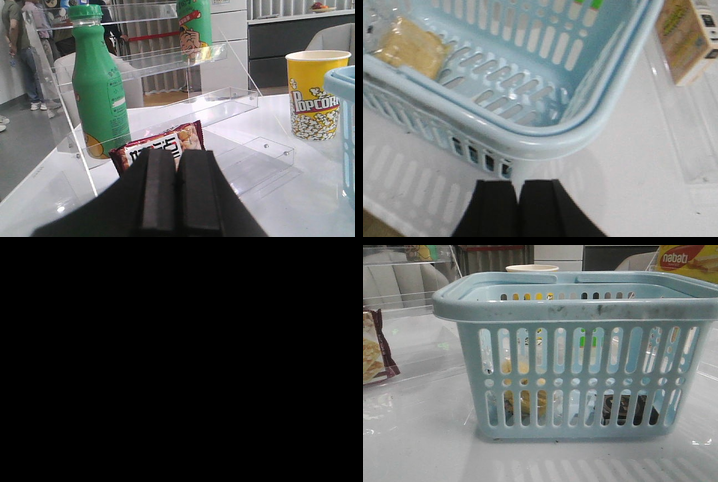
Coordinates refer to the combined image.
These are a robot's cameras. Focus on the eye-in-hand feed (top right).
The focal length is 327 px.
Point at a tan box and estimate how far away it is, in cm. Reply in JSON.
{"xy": [691, 21], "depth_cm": 42.6}
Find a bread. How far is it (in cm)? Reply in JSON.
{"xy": [410, 50], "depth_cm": 38.6}
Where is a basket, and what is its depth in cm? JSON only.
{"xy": [589, 123], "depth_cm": 21.3}
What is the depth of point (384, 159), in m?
0.38
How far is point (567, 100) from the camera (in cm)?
43.3
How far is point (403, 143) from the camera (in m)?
0.39
